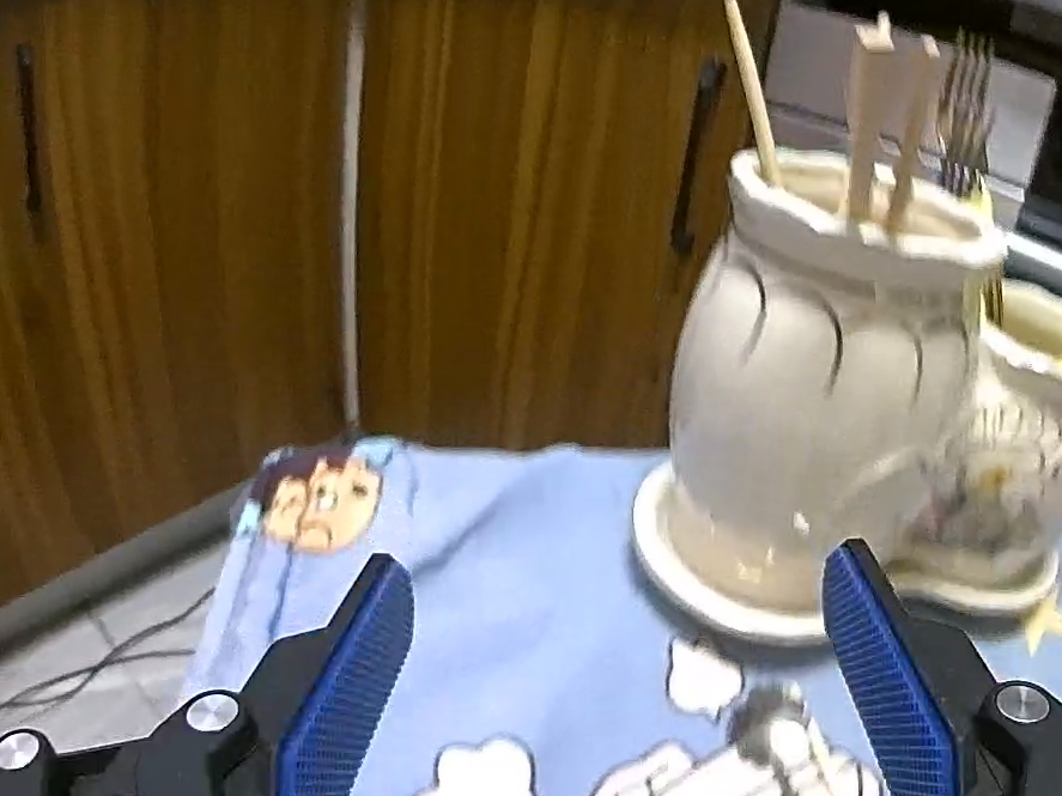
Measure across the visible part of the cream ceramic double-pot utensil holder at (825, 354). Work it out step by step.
True span ≈ 8.7 cm
Opposite edges: (679, 343), (961, 425)
Span in pixels = √((961 − 679)² + (425 − 343)²) = 294 px
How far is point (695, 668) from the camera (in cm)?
23.2
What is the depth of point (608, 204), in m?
0.60
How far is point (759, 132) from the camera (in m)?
0.21
